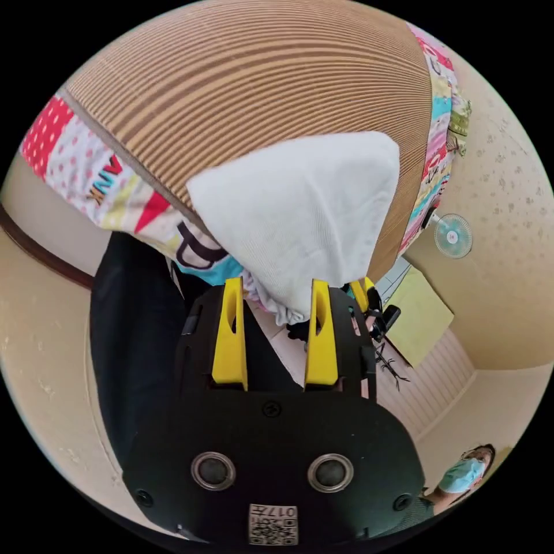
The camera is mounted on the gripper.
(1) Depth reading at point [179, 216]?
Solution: 16.1cm
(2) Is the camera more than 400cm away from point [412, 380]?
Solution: no
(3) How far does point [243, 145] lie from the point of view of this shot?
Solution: 14.4cm
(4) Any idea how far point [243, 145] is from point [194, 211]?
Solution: 9.5cm
